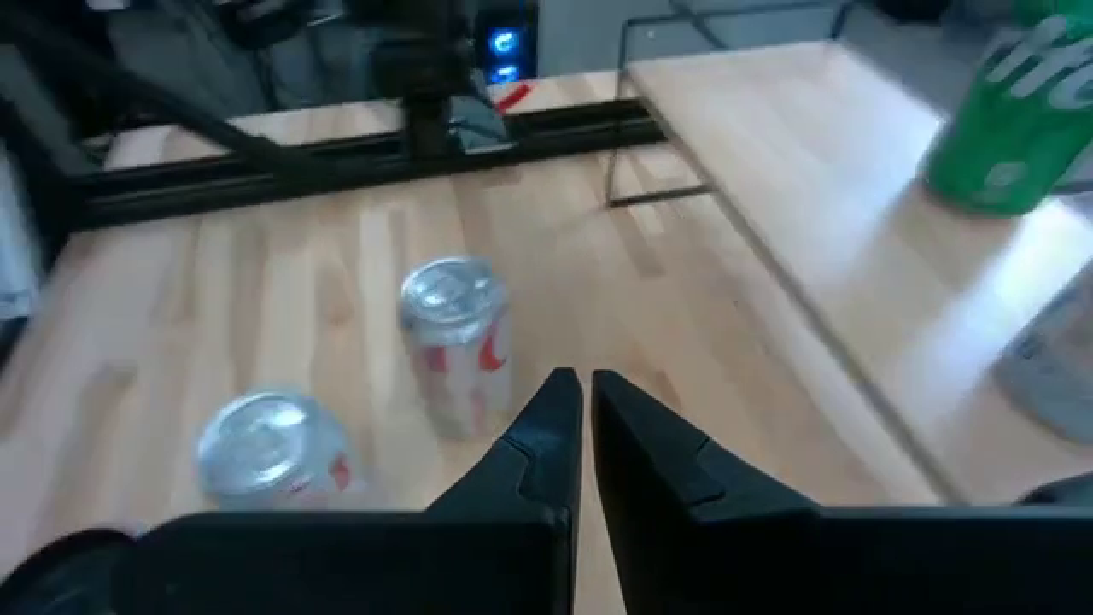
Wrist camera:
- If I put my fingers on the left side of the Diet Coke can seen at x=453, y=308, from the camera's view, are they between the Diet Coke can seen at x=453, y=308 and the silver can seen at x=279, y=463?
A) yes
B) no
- A
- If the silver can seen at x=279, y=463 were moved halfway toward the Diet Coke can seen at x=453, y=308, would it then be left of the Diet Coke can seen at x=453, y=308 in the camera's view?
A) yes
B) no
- A
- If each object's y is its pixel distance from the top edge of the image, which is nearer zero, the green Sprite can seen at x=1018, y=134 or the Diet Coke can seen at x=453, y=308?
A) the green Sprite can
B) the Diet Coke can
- A
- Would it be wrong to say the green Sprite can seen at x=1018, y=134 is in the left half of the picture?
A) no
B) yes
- B
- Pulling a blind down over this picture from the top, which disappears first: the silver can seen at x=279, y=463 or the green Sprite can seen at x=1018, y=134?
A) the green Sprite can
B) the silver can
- A
